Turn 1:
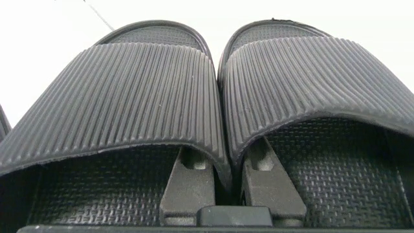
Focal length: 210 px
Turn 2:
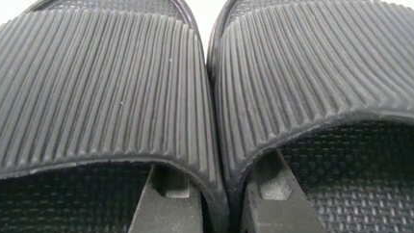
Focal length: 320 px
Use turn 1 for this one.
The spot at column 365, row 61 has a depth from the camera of 8.2 cm.
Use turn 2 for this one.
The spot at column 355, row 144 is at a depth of 10.4 cm.
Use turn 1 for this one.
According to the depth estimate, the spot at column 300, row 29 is 13.4 cm from the camera.
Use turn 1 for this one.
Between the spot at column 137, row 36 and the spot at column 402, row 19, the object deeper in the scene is the spot at column 402, row 19.
